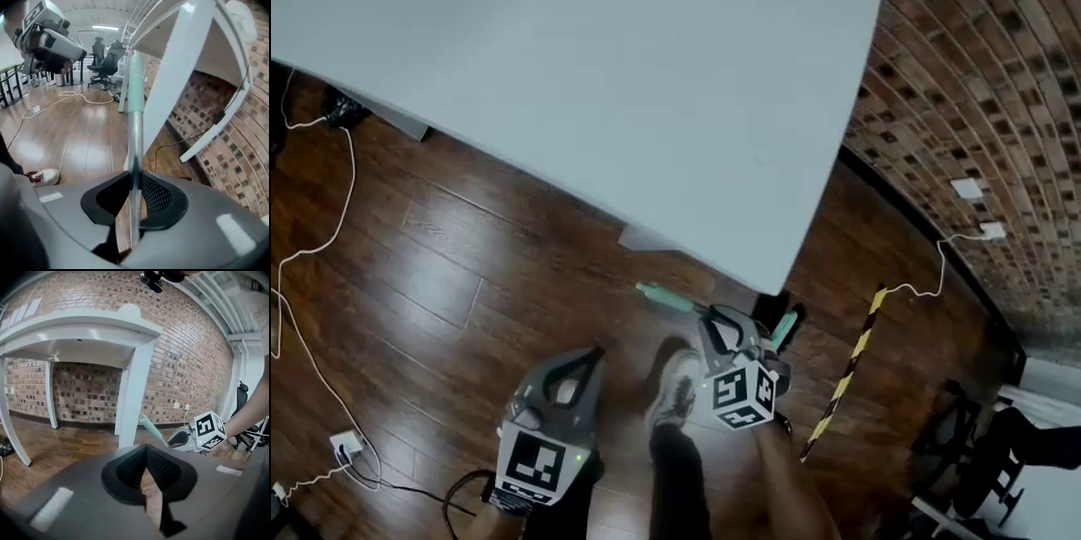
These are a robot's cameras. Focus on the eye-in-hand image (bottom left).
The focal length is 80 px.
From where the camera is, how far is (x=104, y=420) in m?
0.87

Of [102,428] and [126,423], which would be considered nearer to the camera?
[126,423]

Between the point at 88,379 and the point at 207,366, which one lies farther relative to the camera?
the point at 207,366

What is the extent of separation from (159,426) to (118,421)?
0.59 m

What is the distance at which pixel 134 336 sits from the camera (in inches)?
7.12

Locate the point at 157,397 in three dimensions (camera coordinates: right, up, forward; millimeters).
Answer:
(282, 94, 929)

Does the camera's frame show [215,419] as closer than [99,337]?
Yes

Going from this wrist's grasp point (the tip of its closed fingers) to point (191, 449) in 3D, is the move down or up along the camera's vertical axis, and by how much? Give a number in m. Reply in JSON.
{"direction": "down", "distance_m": 0.083}

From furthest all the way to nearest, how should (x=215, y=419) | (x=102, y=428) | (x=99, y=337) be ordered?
(x=102, y=428) → (x=99, y=337) → (x=215, y=419)

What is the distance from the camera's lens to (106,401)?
2.654 ft

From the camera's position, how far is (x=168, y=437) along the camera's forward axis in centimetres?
91.4

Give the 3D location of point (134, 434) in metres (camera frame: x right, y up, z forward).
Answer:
(0.000, -0.107, 0.282)

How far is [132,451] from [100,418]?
0.86 metres

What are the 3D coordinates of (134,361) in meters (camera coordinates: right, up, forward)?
(-0.002, 0.123, 0.207)

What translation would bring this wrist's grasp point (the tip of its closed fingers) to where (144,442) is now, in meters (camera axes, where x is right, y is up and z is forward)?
(0.075, -0.346, 0.691)

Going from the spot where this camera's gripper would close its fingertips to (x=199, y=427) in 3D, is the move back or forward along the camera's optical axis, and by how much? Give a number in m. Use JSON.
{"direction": "forward", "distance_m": 0.060}

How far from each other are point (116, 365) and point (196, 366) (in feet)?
3.76

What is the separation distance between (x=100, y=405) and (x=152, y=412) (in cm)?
60.7

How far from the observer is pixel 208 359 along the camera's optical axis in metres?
0.92

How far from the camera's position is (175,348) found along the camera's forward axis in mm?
770

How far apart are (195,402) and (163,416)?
0.68 meters

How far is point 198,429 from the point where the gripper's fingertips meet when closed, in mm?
159

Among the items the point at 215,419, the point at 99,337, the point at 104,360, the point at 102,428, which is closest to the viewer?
the point at 215,419

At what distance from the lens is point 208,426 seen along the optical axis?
140mm

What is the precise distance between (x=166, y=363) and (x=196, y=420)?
84.9cm

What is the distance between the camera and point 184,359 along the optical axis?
0.84 meters

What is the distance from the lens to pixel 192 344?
783 millimetres
